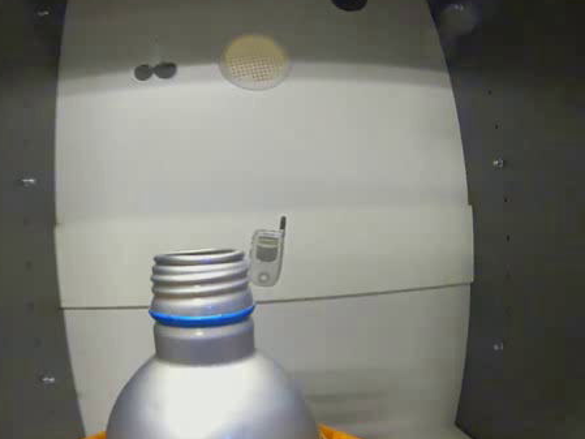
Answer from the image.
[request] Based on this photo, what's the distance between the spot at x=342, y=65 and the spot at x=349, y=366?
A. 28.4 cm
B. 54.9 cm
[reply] A
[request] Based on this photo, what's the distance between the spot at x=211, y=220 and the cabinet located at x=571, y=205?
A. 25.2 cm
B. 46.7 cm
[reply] A
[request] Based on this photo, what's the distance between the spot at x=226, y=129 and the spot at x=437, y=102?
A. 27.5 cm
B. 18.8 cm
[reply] B
